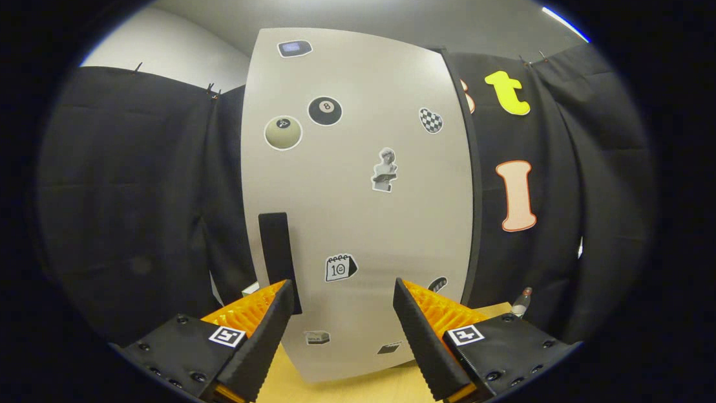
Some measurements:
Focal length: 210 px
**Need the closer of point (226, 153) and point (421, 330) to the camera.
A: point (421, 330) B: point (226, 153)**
A

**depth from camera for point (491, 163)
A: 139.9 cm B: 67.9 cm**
B

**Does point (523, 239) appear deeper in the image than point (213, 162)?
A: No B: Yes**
A

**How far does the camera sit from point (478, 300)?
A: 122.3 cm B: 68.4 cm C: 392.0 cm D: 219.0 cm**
B

